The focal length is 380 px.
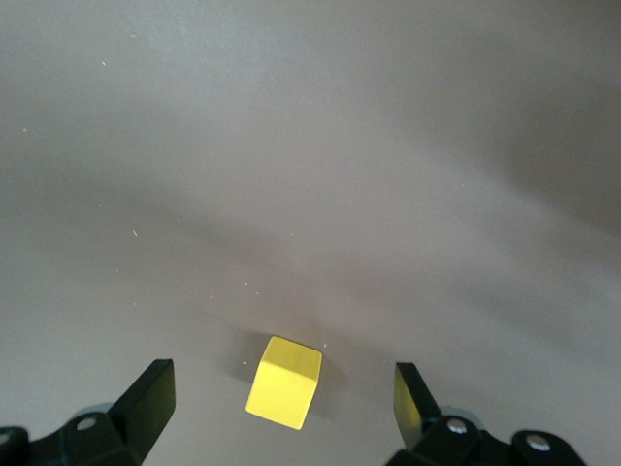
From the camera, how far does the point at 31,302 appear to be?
36.2 cm

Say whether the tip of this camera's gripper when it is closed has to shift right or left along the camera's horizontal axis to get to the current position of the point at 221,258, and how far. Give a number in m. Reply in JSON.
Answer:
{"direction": "left", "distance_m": 0.070}

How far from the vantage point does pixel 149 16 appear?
0.299m

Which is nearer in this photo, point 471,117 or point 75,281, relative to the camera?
point 471,117

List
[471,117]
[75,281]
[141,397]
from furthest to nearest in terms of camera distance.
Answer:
[75,281] > [471,117] > [141,397]

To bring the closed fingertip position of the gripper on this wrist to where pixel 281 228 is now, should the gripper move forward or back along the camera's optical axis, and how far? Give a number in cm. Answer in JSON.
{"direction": "forward", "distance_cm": 16.0}

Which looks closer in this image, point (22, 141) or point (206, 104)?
point (206, 104)

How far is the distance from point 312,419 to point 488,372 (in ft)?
0.554

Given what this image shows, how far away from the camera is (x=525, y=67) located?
282 mm

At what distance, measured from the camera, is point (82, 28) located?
0.306m

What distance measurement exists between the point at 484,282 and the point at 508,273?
0.068ft

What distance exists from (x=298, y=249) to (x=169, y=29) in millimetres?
208

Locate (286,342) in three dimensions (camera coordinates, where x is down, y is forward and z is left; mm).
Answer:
(98, 340, 24)

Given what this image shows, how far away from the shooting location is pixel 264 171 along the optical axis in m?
0.316

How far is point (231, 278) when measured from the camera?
0.338 meters

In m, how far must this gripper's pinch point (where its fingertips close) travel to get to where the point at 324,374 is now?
0.200

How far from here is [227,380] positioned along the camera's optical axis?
0.360 m

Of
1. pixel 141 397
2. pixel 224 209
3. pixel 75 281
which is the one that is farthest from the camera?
pixel 75 281

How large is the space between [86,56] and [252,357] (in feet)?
0.978

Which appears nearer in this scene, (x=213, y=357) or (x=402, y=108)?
(x=402, y=108)

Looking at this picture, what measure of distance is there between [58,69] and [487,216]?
1.243 ft

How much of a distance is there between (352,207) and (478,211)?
0.338ft

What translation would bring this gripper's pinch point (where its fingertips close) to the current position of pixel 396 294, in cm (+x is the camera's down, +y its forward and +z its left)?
(-0.7, 16.3, -8.3)

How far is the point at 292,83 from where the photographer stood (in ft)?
0.983

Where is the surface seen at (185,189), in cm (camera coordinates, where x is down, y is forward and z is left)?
(-3.9, 32.5, 11.0)

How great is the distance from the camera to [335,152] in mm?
308

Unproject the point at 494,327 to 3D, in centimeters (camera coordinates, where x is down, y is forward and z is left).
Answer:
(8.1, 32.5, -15.8)
